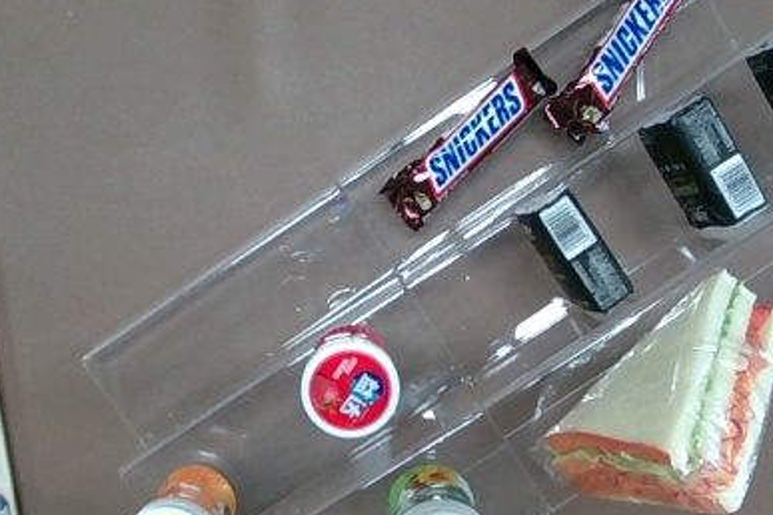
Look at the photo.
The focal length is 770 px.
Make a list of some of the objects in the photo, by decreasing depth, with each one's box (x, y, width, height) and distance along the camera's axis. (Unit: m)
chocolate candy bar: [380, 48, 177, 182]; 0.534 m
chocolate candy bar: [517, 190, 116, 123]; 0.442 m
chocolate candy bar: [639, 96, 128, 132]; 0.434 m

